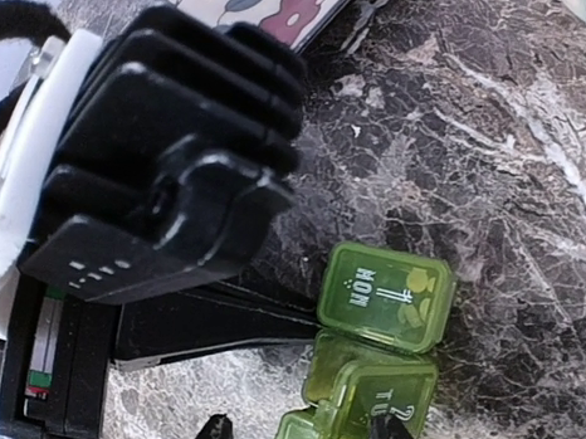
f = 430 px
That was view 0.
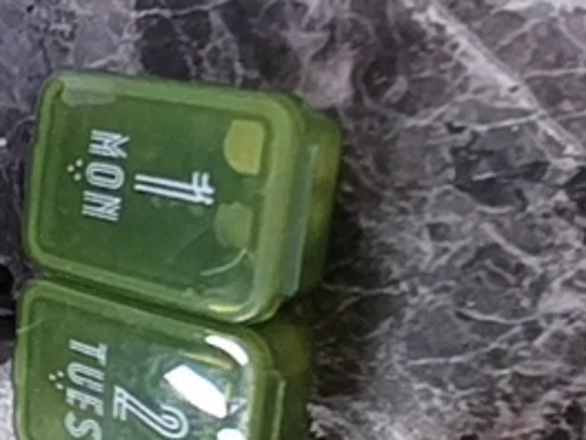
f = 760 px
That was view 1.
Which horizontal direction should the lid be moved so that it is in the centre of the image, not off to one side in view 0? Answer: left
